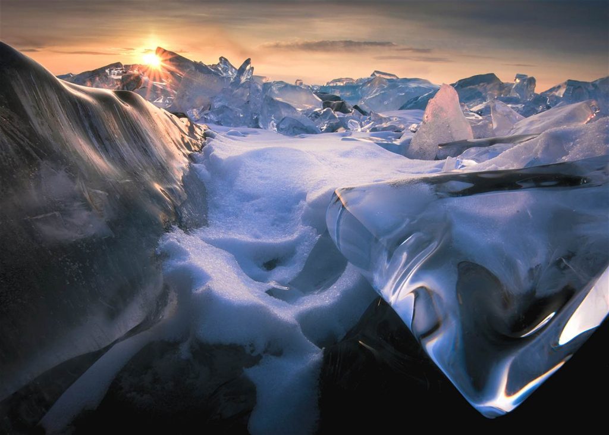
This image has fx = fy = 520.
What's the depth of the ice shard at pixel column 557, row 118 in this frame? Answer: 3.11 m
